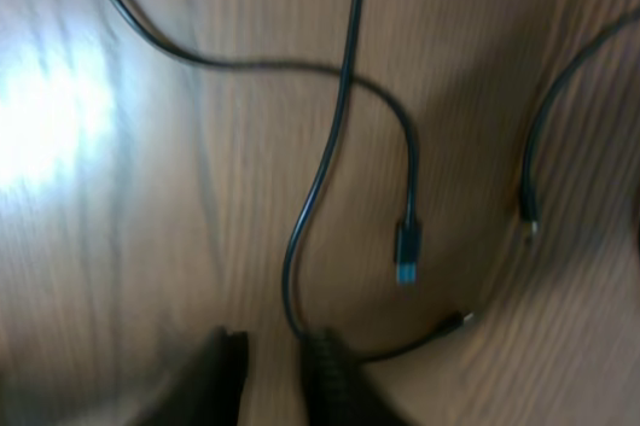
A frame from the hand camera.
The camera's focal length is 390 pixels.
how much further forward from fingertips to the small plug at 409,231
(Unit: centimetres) About 15.0 cm.
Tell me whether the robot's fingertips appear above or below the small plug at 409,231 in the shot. In the shot, the robot's fingertips are below the small plug at 409,231.
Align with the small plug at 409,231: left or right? Looks like right.
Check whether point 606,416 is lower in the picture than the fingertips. Yes.
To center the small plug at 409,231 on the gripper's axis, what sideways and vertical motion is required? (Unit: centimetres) The gripper should go 8.7 cm to the right and 5.1 cm down.
